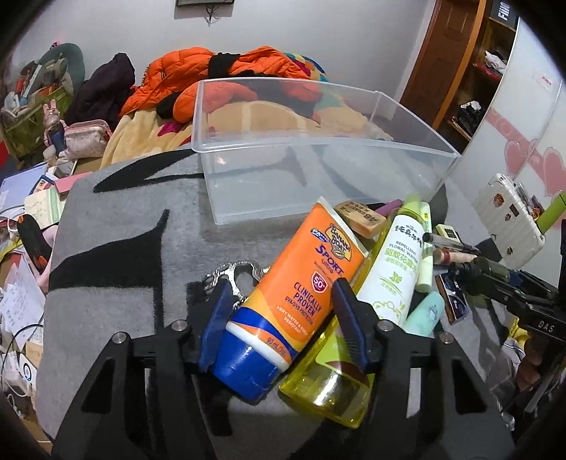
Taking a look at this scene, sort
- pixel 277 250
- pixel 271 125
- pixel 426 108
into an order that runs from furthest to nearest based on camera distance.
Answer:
pixel 426 108
pixel 271 125
pixel 277 250

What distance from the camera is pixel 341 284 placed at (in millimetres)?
104

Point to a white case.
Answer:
[506,219]

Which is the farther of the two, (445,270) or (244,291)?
(445,270)

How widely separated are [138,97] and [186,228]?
670mm

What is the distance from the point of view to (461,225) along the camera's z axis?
0.722ft

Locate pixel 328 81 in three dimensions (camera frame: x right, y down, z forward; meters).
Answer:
(0.220, -0.725, 0.875)

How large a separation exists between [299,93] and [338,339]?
0.260m

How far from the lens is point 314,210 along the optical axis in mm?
150

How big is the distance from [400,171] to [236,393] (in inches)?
8.18

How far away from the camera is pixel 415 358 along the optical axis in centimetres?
5.8

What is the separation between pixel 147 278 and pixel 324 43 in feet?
6.674

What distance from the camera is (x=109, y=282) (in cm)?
11.2

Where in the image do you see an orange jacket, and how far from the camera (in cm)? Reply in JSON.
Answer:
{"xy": [198, 71], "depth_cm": 49.7}

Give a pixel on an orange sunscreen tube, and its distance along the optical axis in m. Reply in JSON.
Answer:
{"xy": [304, 283], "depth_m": 0.112}

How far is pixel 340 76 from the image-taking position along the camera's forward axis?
163.0cm

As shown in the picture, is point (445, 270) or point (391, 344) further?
point (445, 270)

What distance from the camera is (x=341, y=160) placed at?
0.141m

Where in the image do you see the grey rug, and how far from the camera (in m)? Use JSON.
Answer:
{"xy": [124, 248], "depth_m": 0.127}

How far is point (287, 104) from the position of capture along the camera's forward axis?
238 mm

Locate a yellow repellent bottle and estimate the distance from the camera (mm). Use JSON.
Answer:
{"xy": [393, 269], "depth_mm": 125}

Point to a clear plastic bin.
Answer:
(354,170)

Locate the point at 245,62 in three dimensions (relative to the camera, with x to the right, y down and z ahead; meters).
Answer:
(-0.124, -0.541, 0.548)
